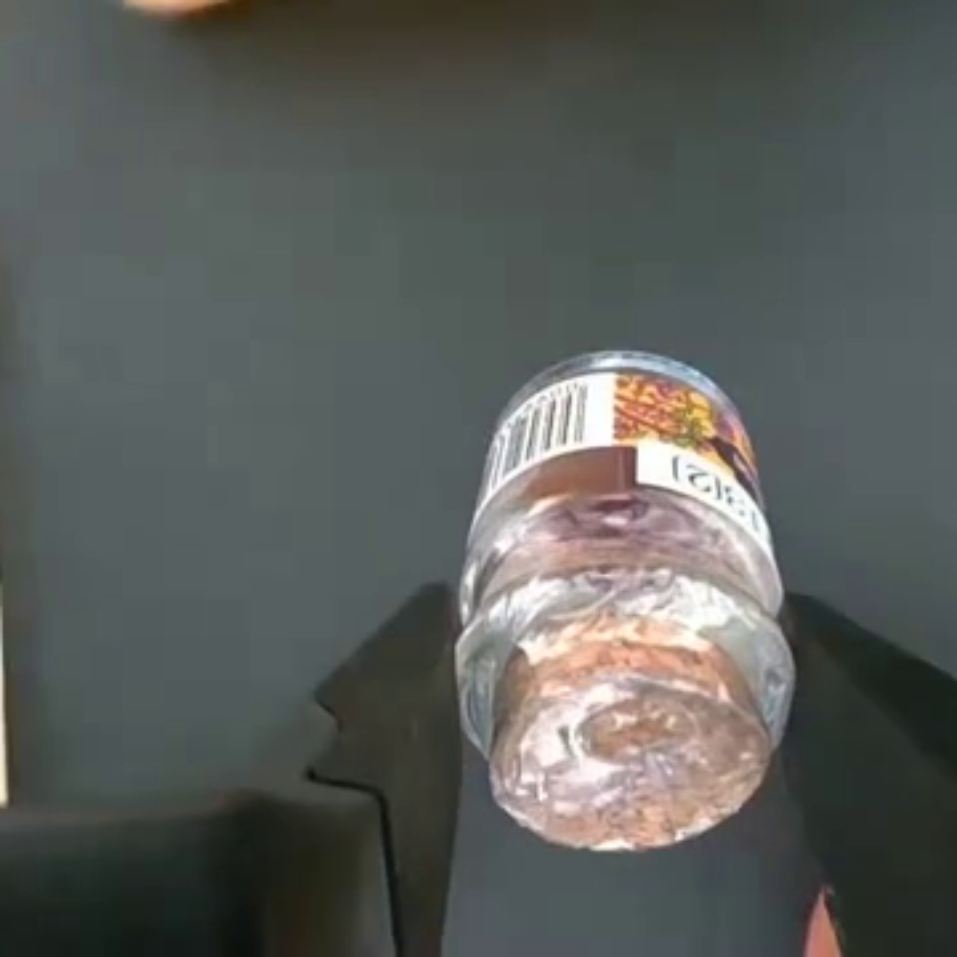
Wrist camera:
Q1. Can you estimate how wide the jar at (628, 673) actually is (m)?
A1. 0.035

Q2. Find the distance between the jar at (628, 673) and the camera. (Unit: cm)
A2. 8.2

